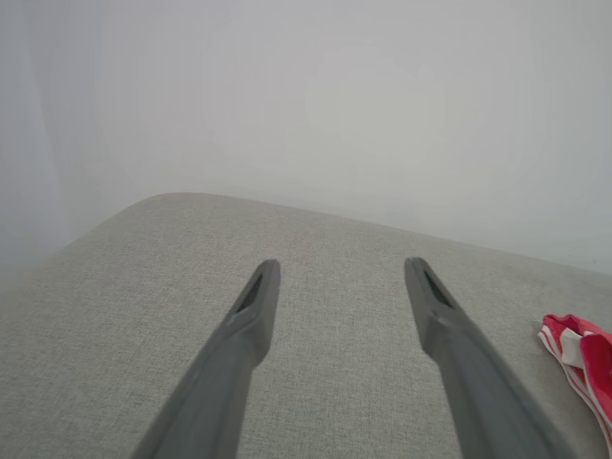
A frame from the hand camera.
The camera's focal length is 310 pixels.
The spot at (7,129) is farther from the camera than the spot at (183,326) by 39.0 centimetres.
Seen from the camera, the spot at (217,280) lies at a depth of 32.4 centimetres.
The distance from the spot at (183,326) to the spot at (217,280) is 6.1 centimetres.
